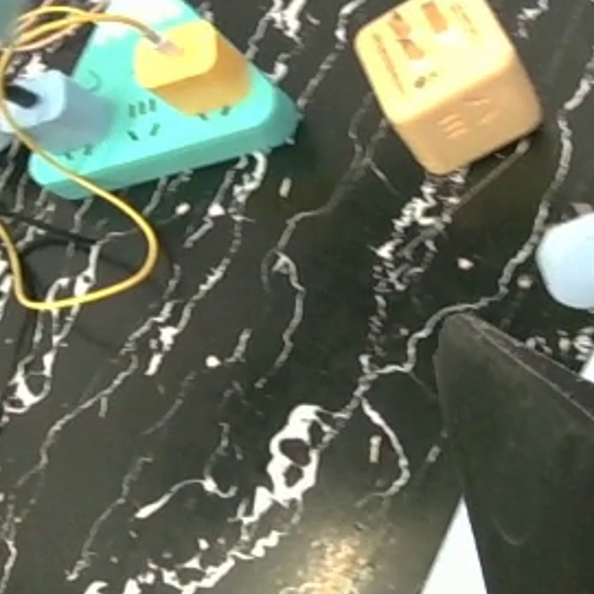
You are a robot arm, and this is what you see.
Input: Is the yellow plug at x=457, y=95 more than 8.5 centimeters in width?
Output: No
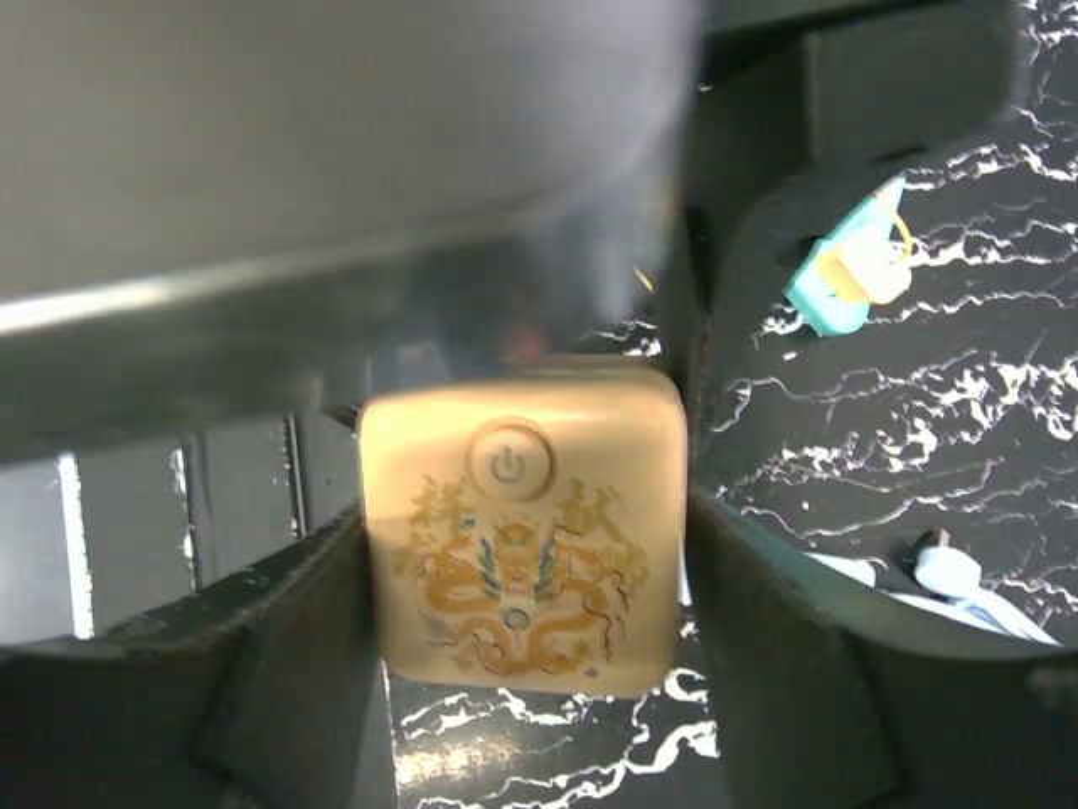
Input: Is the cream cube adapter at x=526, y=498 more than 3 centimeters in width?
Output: Yes
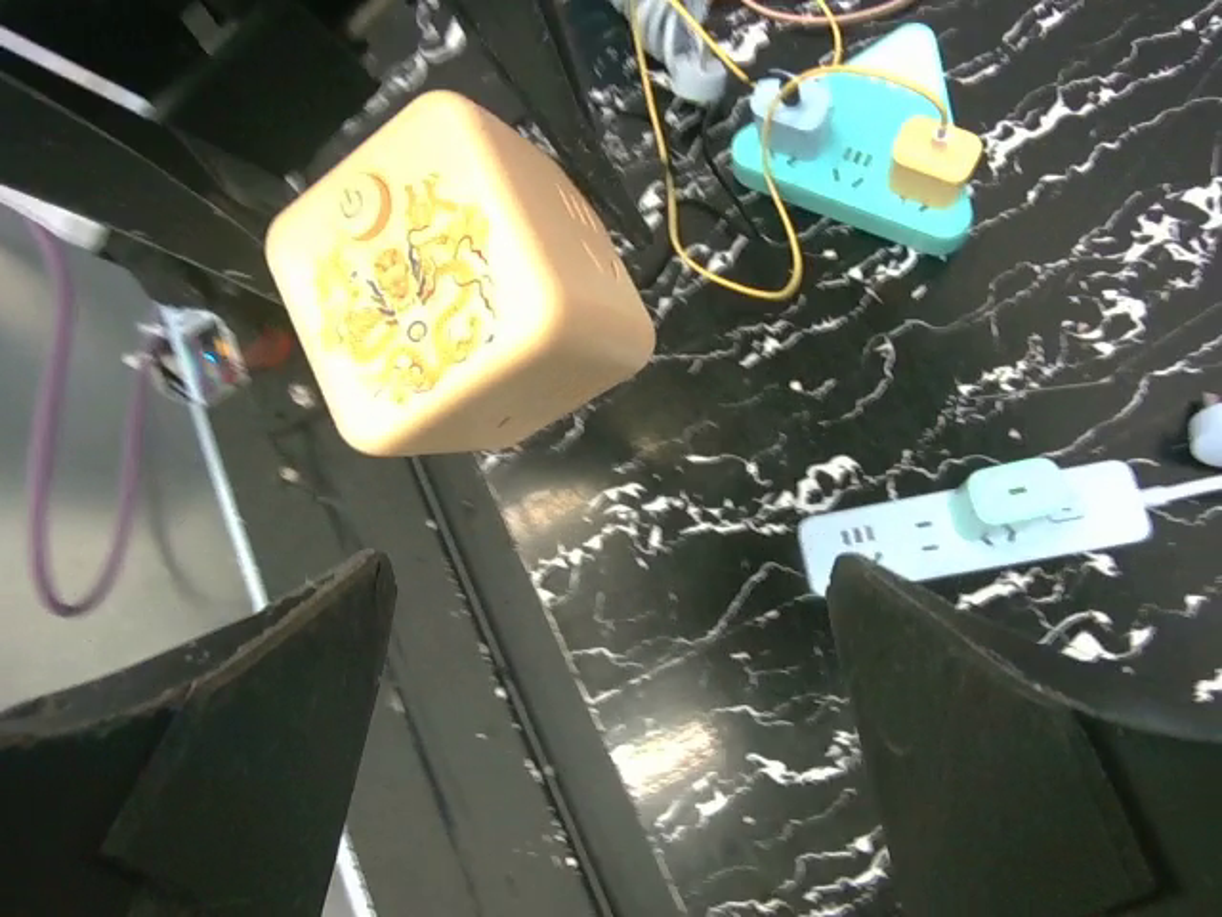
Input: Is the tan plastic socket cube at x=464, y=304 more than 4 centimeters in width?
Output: Yes
